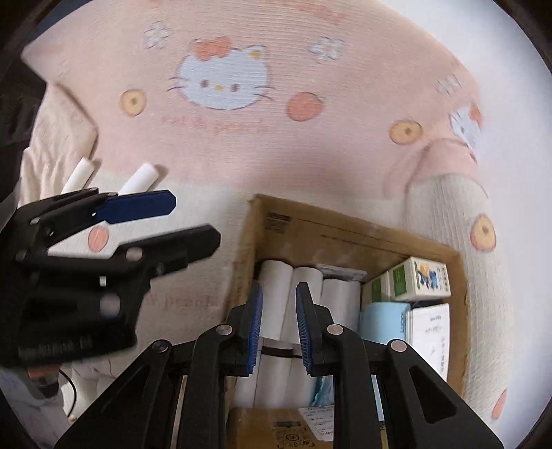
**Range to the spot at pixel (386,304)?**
23.9 cm

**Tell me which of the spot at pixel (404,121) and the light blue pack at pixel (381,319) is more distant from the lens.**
The spot at pixel (404,121)

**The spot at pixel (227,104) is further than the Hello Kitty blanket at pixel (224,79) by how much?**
4.5 cm

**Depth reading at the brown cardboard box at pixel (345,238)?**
22.7 cm

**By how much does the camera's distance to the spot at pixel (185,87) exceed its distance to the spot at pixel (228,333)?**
21.5 cm

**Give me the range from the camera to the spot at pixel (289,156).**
41.4 cm

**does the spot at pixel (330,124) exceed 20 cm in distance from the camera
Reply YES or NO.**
YES

